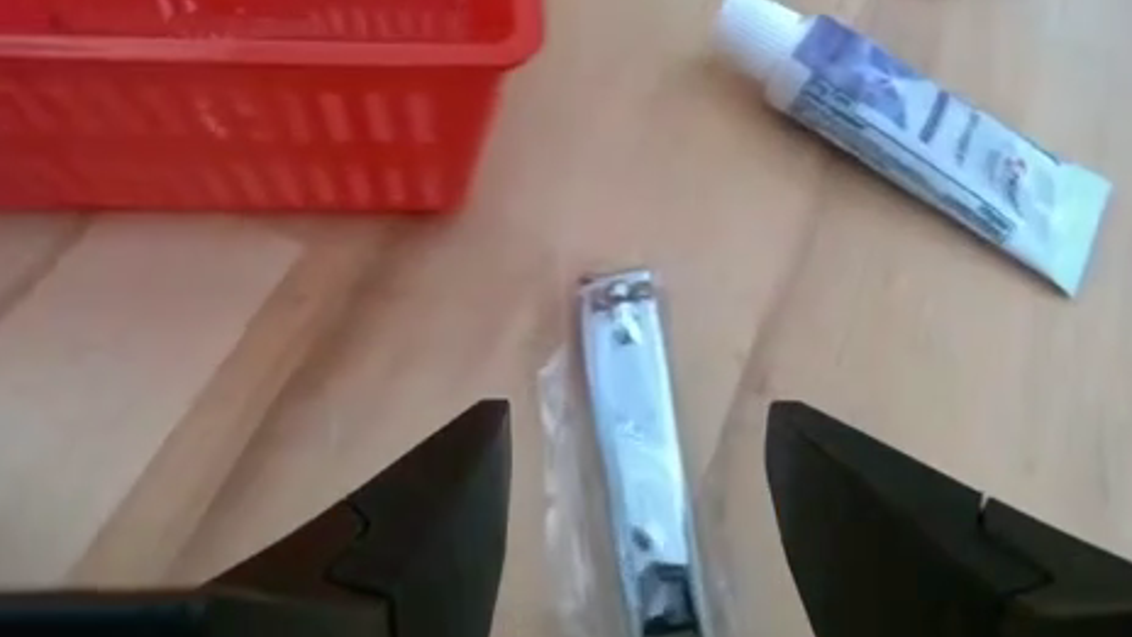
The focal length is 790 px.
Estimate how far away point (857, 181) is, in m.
0.185
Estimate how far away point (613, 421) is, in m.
0.145
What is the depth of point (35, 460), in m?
0.138
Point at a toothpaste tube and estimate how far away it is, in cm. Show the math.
Position in the image: (913, 123)
Edges: (722, 2), (1093, 242)
Size in the image = √((1093 - 722)² + (242 - 2)²) = 442 px
Actual size ≈ 10.2 cm
Distance from the camera = focal length × actual size / size in the image = 790 × 10.2 / 442 = 18.2 cm
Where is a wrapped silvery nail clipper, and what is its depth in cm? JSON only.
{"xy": [625, 479], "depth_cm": 14.0}
